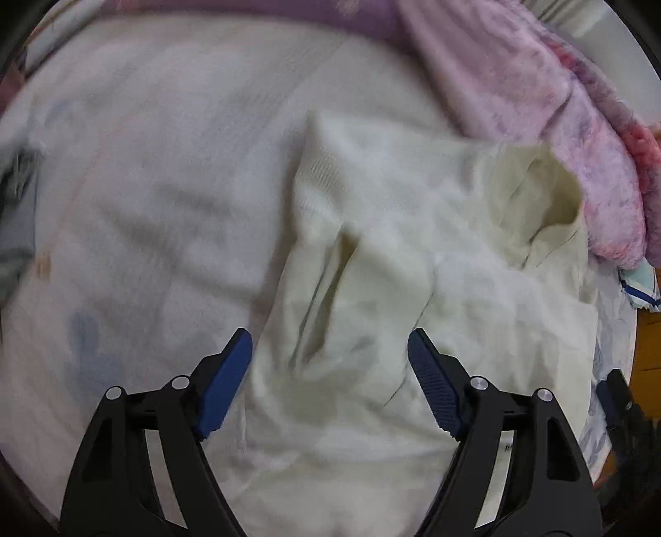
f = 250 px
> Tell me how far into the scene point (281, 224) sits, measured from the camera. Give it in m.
~0.174 meters.
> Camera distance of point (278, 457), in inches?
~5.0 inches.
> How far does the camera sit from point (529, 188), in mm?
~228 millimeters.
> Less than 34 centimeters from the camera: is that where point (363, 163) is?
Yes.
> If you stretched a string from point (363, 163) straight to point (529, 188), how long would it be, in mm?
~217 millimeters.
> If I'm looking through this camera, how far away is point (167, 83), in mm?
~174 millimeters.
